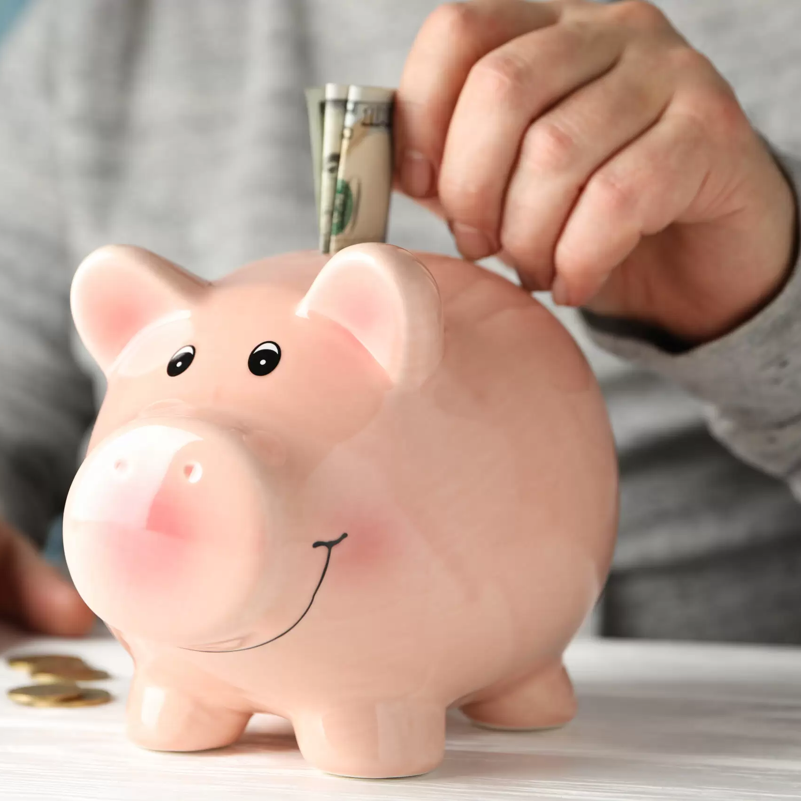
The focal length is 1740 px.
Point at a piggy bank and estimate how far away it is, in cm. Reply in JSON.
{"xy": [337, 499], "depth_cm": 47.7}
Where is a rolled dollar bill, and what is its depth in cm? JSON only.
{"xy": [330, 155], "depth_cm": 54.1}
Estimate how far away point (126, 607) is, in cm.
47.2
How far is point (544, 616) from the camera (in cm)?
51.5
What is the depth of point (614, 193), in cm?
54.6
